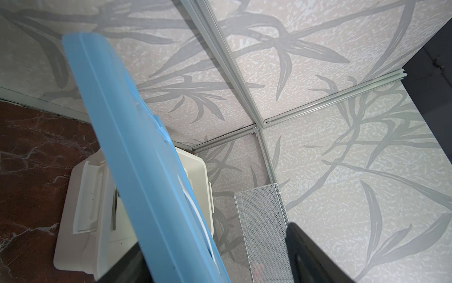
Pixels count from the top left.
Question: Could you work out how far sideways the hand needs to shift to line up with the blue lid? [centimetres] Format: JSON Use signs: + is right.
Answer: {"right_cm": -5.8}

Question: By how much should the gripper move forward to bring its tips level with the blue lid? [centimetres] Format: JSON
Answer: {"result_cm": 2.0}

